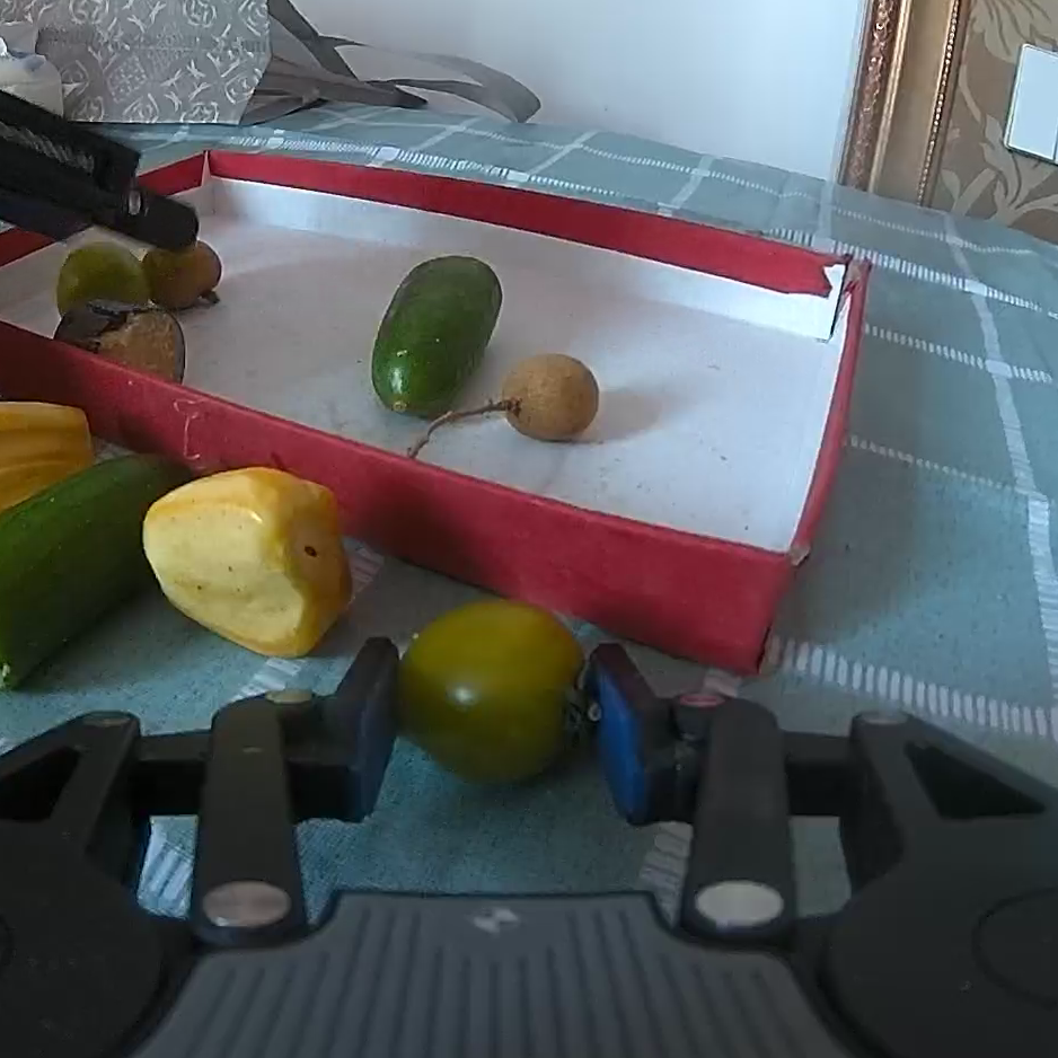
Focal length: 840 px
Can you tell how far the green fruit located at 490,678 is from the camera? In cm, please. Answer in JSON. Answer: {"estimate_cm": 12.4}
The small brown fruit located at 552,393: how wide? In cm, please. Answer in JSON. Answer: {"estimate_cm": 2.8}
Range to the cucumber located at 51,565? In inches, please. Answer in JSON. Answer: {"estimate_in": 6.2}
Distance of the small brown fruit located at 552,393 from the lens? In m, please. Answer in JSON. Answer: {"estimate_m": 0.234}
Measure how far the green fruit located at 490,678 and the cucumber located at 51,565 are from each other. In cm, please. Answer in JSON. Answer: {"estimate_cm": 9.7}
